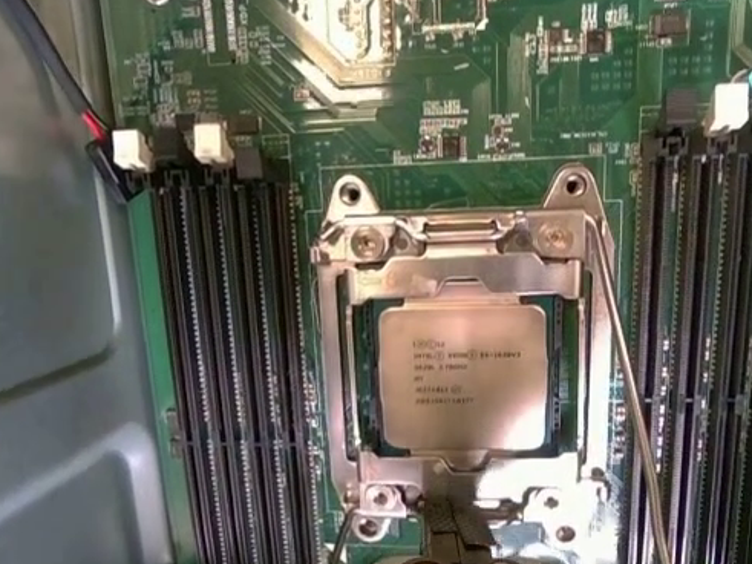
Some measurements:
Give your best guess for how wide the seated cpu at (463, 374) is. About 4.4 centimetres.
Distance, the seated cpu at (463, 374) to the green motherboard at (530, 98)? About 7.0 centimetres.
Please tell me the depth of the green motherboard at (530, 98) as seen from the camera. About 14.6 centimetres.
